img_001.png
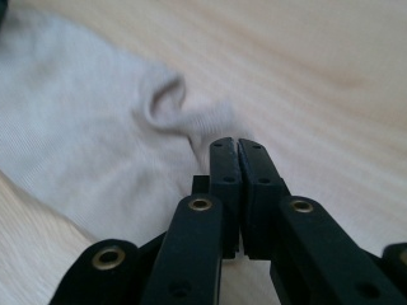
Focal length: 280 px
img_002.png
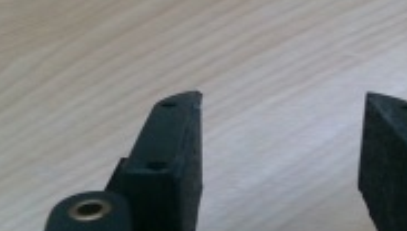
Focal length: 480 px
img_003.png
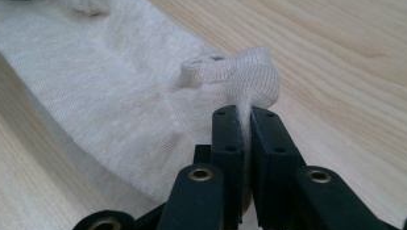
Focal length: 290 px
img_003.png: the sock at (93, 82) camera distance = 13.4 cm
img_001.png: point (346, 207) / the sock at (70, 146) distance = 10.8 cm
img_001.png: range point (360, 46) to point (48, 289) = 18.7 cm
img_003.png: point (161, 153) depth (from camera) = 10.0 cm
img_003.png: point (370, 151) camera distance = 15.5 cm
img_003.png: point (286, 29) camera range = 21.8 cm
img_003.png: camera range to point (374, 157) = 15.4 cm
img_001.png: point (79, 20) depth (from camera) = 15.8 cm
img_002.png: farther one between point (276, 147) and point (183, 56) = Point (183, 56)
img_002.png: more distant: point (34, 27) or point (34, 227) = Point (34, 27)
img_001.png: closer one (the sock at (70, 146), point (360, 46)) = The sock at (70, 146)
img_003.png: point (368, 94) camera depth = 18.0 cm
